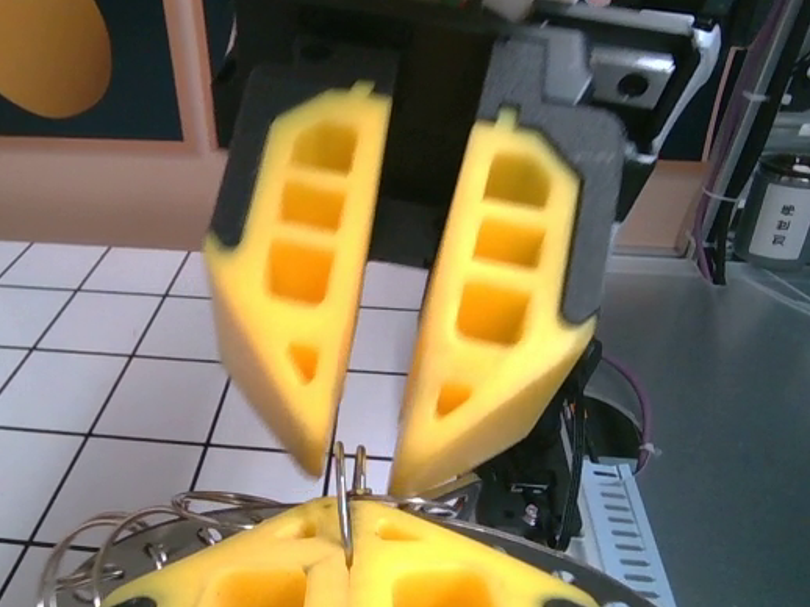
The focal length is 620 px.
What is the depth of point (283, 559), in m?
0.073
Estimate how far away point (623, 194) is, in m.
0.141
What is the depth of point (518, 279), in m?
0.099
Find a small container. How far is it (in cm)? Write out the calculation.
Position in the image: (792, 201)
Endpoints: (771, 267), (803, 156)
Size in pixels = sqrt((803 - 771)^2 + (267 - 156)^2) = 116 px
Actual size ≈ 12.3 cm
Depth = focal length * actual size / size in pixels = 620 * 12.3 / 116 = 65.7 cm
